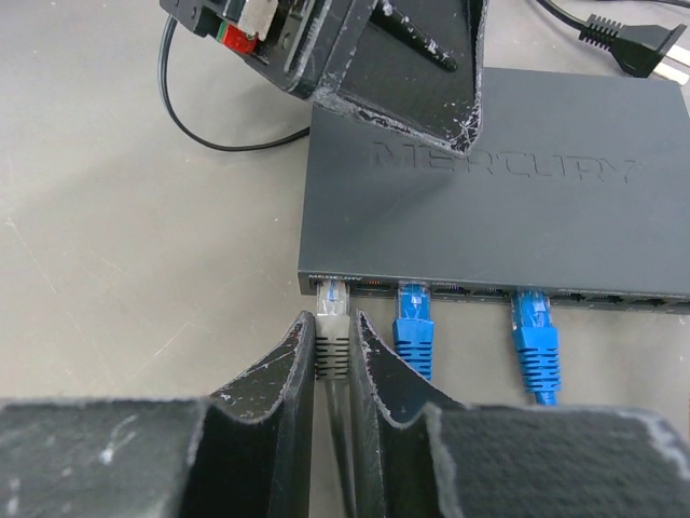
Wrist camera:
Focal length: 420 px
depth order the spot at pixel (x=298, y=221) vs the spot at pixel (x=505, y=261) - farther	spot at pixel (x=298, y=221)
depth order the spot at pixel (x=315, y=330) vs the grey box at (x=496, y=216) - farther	grey box at (x=496, y=216)
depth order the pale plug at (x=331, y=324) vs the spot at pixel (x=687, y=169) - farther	spot at pixel (x=687, y=169)
